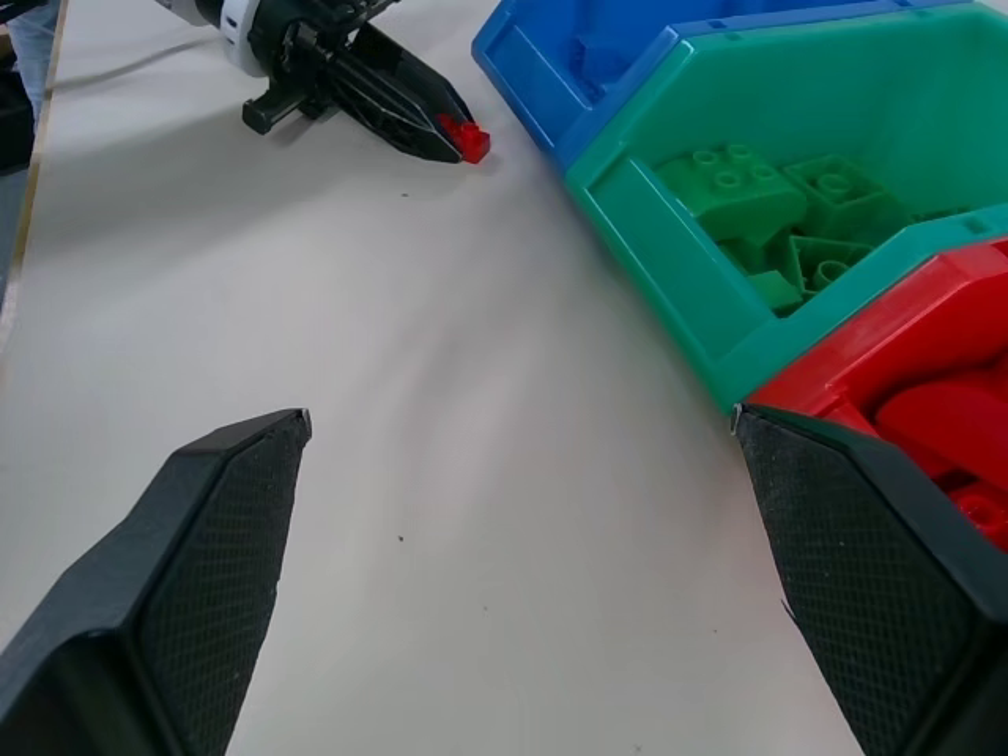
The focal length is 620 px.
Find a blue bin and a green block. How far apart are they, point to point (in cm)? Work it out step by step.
Blue bin: at (533, 38), depth ≈ 30.3 cm
Green block: at (741, 197), depth ≈ 21.5 cm
Gap in the image plane ≈ 12.3 cm
Depth gap = 30.3 − 21.5 = 8.8 cm
Total distance = √(gap in the image plane² + depth gap²) = √(12.3² + 8.8²) = 15.1 cm
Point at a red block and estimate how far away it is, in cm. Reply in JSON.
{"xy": [911, 374], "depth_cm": 15.9}
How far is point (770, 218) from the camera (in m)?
0.22
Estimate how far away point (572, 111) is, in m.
0.25
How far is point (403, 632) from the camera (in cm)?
17.4
